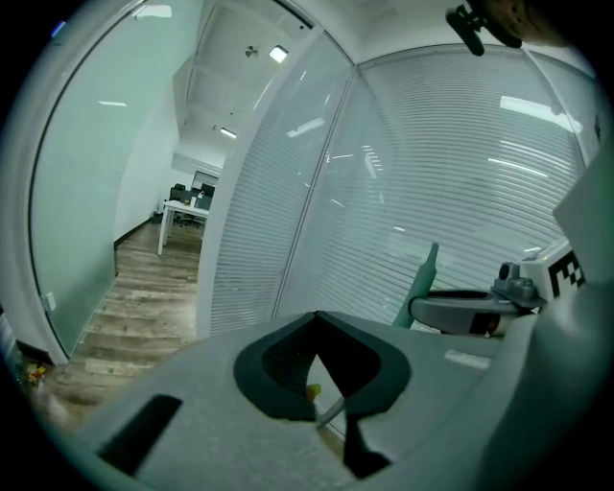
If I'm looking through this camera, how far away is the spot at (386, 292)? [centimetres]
48.8 cm

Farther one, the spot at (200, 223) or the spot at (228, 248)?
the spot at (200, 223)

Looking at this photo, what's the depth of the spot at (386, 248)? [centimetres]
51.6 cm

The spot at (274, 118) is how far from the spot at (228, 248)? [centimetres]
65.6 cm

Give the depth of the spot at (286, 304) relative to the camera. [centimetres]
84.3 cm

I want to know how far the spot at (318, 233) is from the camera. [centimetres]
76.7 cm

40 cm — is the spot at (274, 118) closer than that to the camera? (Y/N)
N

